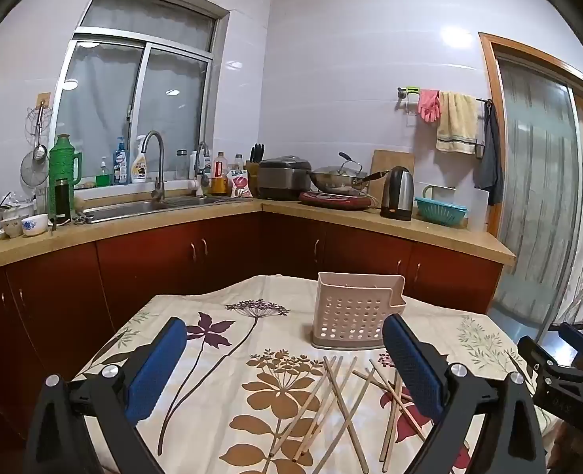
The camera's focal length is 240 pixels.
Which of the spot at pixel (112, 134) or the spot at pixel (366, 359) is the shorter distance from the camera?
spot at pixel (366, 359)

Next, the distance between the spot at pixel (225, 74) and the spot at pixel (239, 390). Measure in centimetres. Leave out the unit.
185.8

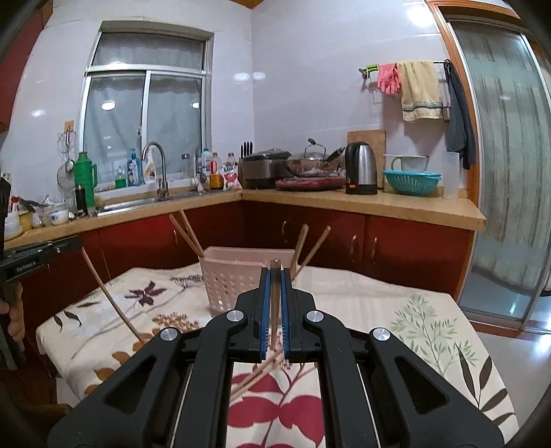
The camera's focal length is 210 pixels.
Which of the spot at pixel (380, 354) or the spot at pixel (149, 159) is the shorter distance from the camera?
spot at pixel (380, 354)

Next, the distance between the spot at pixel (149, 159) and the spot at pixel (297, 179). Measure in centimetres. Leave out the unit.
107.6

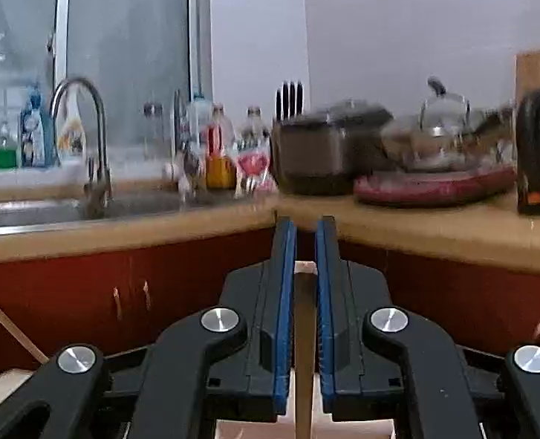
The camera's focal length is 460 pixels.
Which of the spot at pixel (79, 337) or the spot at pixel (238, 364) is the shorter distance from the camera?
spot at pixel (238, 364)

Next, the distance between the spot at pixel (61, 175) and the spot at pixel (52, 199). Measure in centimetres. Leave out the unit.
8.5

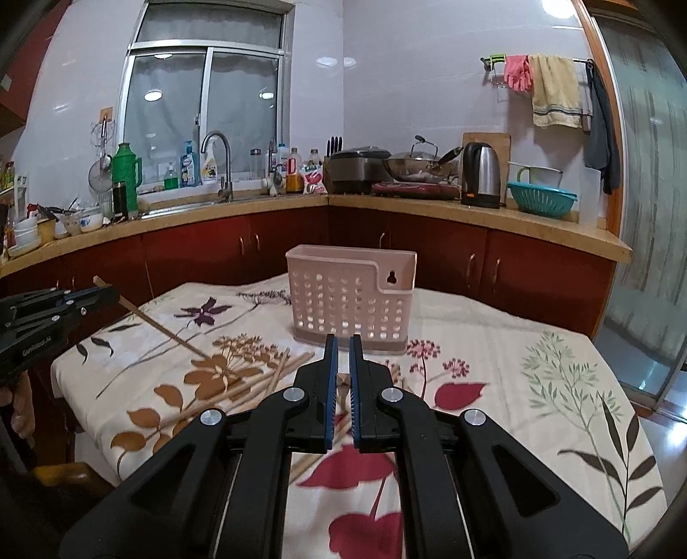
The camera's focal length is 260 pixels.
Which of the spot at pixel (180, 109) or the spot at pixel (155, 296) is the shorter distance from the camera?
spot at pixel (155, 296)

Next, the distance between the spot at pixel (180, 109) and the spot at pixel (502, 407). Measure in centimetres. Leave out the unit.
190.8

